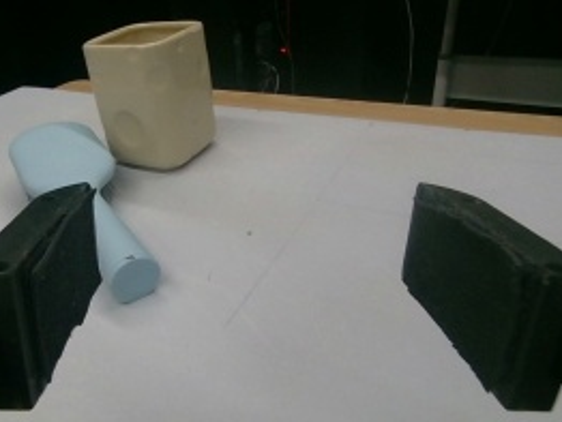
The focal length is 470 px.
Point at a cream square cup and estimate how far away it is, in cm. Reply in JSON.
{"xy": [146, 58], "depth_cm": 34.1}
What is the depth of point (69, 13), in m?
1.128
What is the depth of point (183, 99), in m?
0.371
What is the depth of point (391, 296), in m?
0.244
